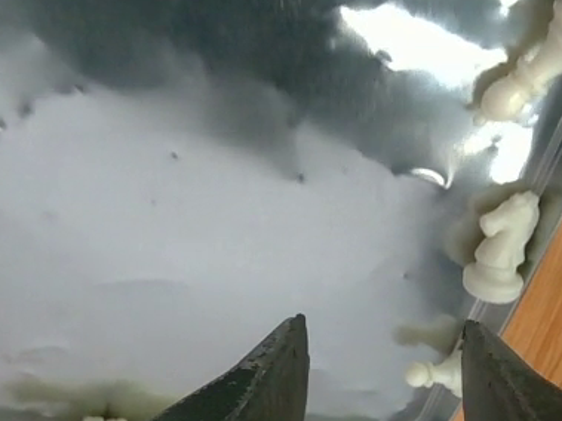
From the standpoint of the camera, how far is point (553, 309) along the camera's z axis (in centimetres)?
20.7

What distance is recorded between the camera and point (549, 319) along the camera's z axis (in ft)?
0.690

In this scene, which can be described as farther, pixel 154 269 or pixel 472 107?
pixel 154 269

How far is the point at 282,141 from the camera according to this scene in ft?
0.542

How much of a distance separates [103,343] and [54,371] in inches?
0.81

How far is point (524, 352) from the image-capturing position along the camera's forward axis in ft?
0.723

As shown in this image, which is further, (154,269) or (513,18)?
(154,269)

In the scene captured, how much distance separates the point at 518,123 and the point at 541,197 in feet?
0.087

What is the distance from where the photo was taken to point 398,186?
174 mm

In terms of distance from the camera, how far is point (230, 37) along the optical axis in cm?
14.9

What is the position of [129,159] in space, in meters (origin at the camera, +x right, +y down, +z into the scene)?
(-0.036, -0.012, 0.167)

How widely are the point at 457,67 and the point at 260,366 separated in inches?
3.48

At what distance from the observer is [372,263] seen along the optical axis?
7.49 inches

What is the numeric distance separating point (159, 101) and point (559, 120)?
0.101 m

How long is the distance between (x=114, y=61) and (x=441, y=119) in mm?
78

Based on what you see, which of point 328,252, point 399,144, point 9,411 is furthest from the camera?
point 9,411

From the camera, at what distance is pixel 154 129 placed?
0.533 feet

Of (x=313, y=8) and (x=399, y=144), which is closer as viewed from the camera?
(x=313, y=8)

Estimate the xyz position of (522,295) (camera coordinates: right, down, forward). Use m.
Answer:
(0.073, 0.026, 0.185)

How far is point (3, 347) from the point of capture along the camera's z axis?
206 millimetres

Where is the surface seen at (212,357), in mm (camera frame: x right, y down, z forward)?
(-22, 48, 213)

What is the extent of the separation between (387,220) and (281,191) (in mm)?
32

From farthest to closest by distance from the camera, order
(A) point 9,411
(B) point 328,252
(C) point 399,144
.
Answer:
(A) point 9,411 → (B) point 328,252 → (C) point 399,144
